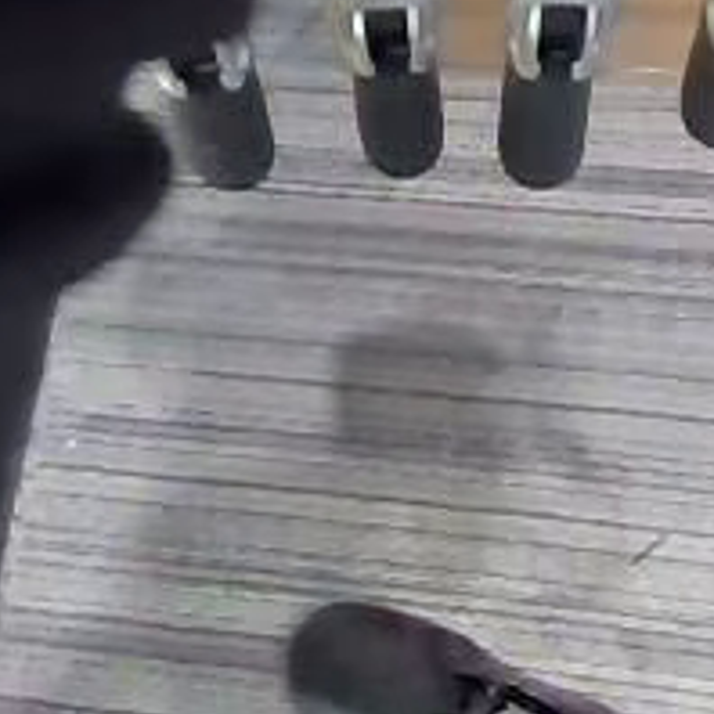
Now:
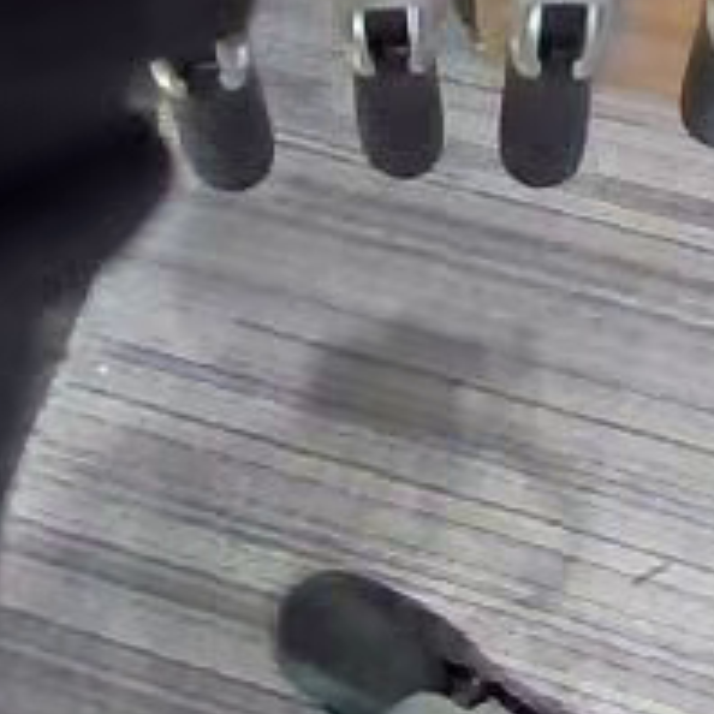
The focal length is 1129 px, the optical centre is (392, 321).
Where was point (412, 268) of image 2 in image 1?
[361, 287]
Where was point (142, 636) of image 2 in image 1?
[155, 702]
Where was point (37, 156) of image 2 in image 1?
on the gripper
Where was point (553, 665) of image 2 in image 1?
[567, 657]
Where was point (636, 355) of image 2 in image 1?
[596, 334]
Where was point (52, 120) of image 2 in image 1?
on the gripper
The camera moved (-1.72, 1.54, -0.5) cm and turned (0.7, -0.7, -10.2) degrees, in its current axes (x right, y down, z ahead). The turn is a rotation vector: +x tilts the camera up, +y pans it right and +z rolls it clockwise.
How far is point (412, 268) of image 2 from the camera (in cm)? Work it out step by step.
Match in image 1: (361, 287)
Lens distortion: small
Corrected for the turn = (361, 287) rotated by (-0.7, 0.7, 10.2) degrees = (380, 297)
Disparity in x = 380 - 412 = -32 px
Pixels from centre = 380 - 392 = -12 px
Depth = (focal length × move right - pixels from centre × move ahead) / disparity = (1129 × (-1.72) - (-12) × (-0.5)) / (-32) = (-1941.88 - 6) / (-32) = -1947.88 / (-32) = 60.9 cm
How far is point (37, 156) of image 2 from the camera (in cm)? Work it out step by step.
Match in image 1: it moves with the camera, so can't triangulate
Depth by eye ≈ 6.1 cm
